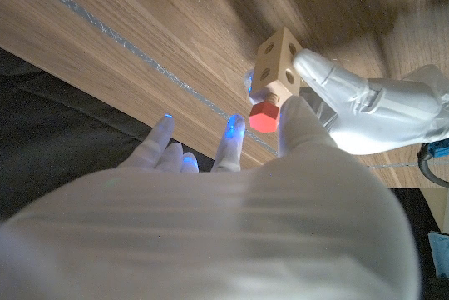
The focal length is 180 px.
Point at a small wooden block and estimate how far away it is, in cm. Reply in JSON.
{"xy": [277, 77], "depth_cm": 14.8}
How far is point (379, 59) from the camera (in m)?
0.26
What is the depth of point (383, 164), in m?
0.52
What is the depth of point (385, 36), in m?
0.23
